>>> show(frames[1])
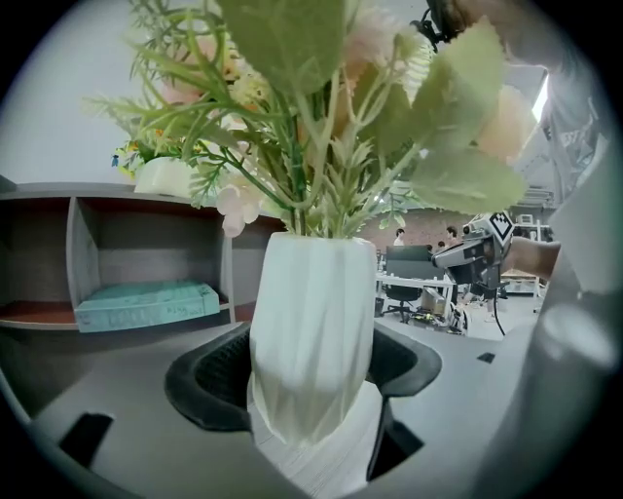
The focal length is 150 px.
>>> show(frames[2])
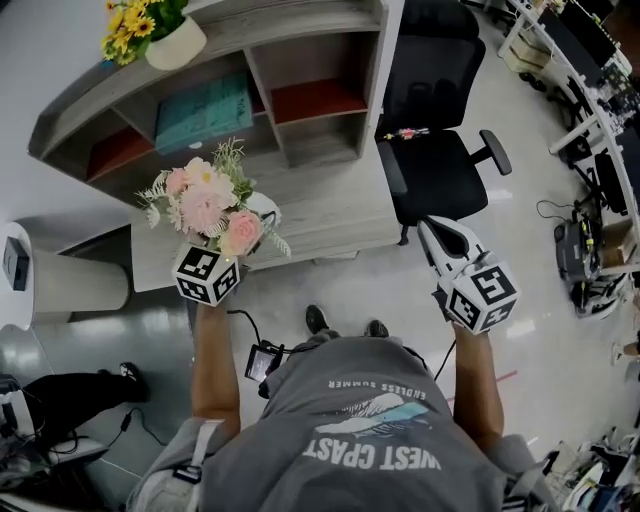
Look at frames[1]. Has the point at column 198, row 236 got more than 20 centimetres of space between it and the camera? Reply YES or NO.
YES.
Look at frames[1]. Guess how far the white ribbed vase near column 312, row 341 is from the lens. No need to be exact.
6 centimetres or so.
